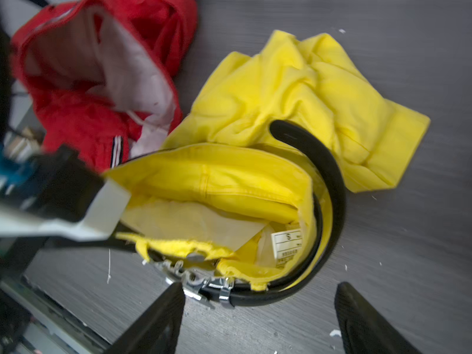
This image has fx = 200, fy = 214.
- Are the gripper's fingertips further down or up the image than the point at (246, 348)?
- Up.
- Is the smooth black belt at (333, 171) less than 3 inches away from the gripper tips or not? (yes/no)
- No.
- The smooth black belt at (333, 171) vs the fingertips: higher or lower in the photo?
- Higher.
